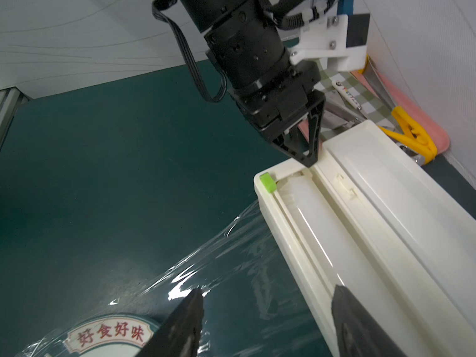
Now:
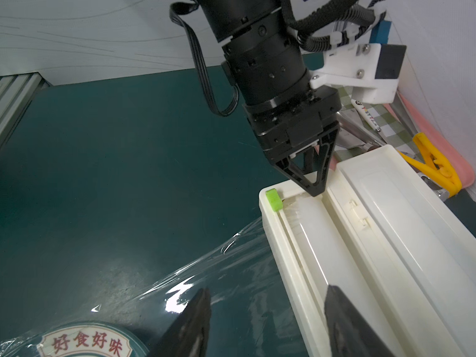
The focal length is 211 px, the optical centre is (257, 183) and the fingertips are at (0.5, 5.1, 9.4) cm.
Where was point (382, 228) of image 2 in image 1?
[367, 196]
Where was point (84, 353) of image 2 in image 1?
[109, 342]
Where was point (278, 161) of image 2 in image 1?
[274, 139]
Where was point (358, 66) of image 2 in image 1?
[330, 38]
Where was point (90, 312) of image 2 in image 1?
[109, 305]
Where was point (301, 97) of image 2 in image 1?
[284, 74]
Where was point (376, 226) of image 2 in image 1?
[363, 195]
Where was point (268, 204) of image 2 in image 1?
[262, 187]
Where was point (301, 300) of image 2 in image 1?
[301, 266]
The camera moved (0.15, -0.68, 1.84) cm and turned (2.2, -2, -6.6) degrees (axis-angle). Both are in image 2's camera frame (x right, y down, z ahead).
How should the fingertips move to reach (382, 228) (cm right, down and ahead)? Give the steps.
Match in image 1: (367, 196)
Lens distortion: small, but non-square pixels can throw off triangulation
Depth ~ 22.1 cm
Right of the camera ~ 13.1 cm
Down from the camera ~ 4.4 cm
Offset = (right, down, depth) - fingertips = (13.1, 4.4, 22.1) - (0.5, 5.1, 9.4) = (12.6, -0.7, 12.7) cm
Would the fingertips close on that exact spot? no
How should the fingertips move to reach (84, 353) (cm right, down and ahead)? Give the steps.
Match in image 1: (109, 342)
Lens distortion: small
With the camera's turn undone = (109, 342) rotated by (-2.2, 2, 6.6) degrees = (98, 333)
Disparity in y = 333 - 353 = -20 px
Pixels from centre = 333 - 183 = 150 px
Depth = (focal length * move down - pixels from centre * move ahead) / disparity = (211 * (-0.68) - 150 * 1.84) / (-20) = (-143.48 - 276) / (-20) = -419.48 / (-20) = 21.0 cm
Right of the camera ~ -17.4 cm
Down from the camera ~ 15.8 cm
Offset = (right, down, depth) - fingertips = (-17.4, 15.8, 21.0) - (0.5, 5.1, 9.4) = (-17.9, 10.7, 11.6) cm
Would the fingertips close on that exact spot? no
